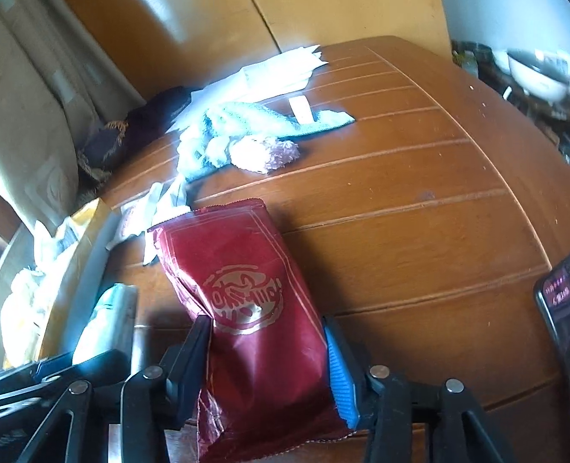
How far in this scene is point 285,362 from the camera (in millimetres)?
95

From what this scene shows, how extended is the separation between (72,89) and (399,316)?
0.677m

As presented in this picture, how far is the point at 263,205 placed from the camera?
16.9 centimetres

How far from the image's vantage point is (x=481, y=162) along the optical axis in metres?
0.162

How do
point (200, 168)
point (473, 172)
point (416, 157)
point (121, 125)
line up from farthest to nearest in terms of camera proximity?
point (121, 125)
point (200, 168)
point (416, 157)
point (473, 172)

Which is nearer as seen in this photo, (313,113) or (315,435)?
(315,435)

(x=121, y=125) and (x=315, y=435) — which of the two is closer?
(x=315, y=435)

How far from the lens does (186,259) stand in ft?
0.433

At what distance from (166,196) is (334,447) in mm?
248

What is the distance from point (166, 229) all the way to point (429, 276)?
158mm

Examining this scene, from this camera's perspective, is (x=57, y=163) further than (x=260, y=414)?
Yes

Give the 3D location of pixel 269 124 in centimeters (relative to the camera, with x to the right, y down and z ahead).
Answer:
(-1.4, -10.7, 24.7)

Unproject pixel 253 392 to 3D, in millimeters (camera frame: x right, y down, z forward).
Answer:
(-12, 62, 87)

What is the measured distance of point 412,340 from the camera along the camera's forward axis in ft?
0.366

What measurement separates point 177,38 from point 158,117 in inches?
8.74

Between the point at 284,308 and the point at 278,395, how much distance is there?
0.125ft

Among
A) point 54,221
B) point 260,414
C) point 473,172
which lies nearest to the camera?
point 260,414

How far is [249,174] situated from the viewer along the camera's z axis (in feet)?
0.800

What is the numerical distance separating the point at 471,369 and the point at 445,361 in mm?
16

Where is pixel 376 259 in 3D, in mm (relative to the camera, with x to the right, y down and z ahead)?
(54, 16, 147)

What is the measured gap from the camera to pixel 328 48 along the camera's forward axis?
0.477m

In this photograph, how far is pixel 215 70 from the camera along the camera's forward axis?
1.843ft

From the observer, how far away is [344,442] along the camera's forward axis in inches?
3.56
